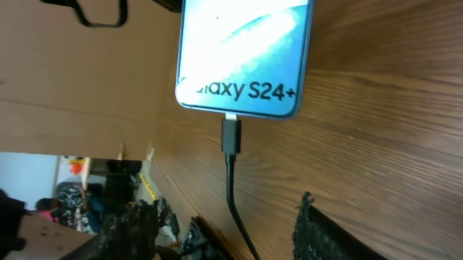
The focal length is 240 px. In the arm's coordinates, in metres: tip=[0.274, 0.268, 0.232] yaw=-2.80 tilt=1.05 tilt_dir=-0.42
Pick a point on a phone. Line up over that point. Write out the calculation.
Phone: at (243, 49)
Spot straight below the gripper: (413, 193)
Error right in the picture ≈ -0.006 m
Error up in the picture ≈ 0.083 m
Picture right, in the arm's axes = (cos(yaw), sin(yaw)) = (cos(-2.80), sin(-2.80)) = (-0.942, -0.335)
Picture up, in the arm's axes = (-sin(yaw), cos(yaw)) = (0.335, -0.942)
Move = error right * picture right + error up * picture up = -0.006 * (-0.942, -0.335) + 0.083 * (0.335, -0.942) = (0.033, -0.076) m
Target = tip + move = (0.274, 0.268) + (0.033, -0.076) = (0.307, 0.192) m
Distance to move = sqrt(0.033^2 + (-0.076)^2) = 0.083 m
Lined up already (within 0.02 m)? 0.083 >= 0.02, so no
